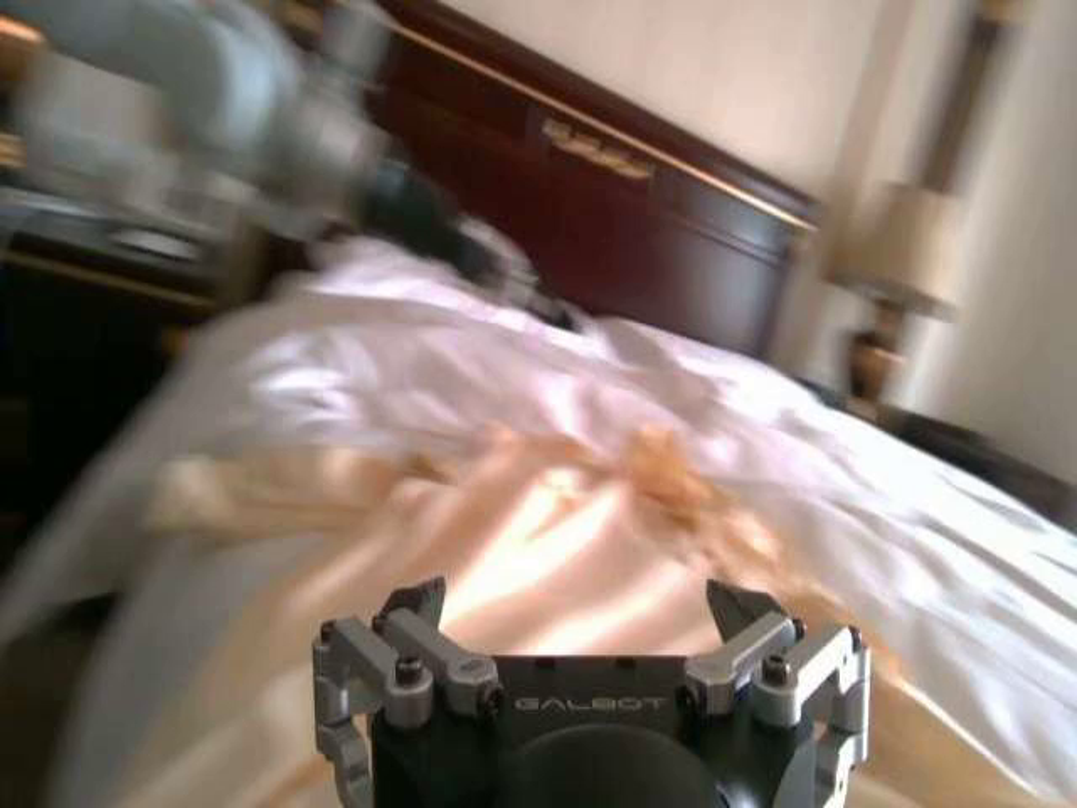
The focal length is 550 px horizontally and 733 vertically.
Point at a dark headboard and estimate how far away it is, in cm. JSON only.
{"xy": [641, 223], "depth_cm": 194.9}
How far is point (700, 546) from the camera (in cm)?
63.5
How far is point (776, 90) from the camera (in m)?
2.059
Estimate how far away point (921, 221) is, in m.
2.069
